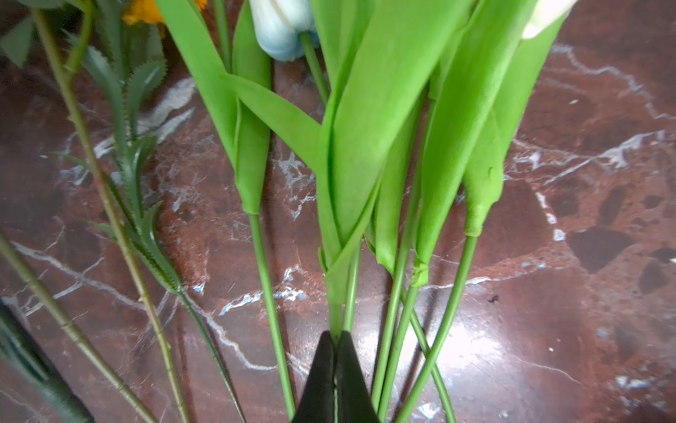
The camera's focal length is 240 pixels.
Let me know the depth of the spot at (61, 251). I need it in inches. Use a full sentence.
The spot at (61, 251) has a depth from the camera of 5.8 inches.
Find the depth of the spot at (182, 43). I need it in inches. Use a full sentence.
From the viewpoint of this photo, the spot at (182, 43) is 3.6 inches away.
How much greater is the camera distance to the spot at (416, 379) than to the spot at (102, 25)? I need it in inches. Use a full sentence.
Compared with the spot at (102, 25), the spot at (416, 379) is farther from the lens by 1.3 inches.
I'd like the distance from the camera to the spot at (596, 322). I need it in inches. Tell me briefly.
The spot at (596, 322) sits 5.1 inches from the camera.
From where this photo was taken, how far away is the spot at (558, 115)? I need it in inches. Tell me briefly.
The spot at (558, 115) is at a depth of 4.6 inches.
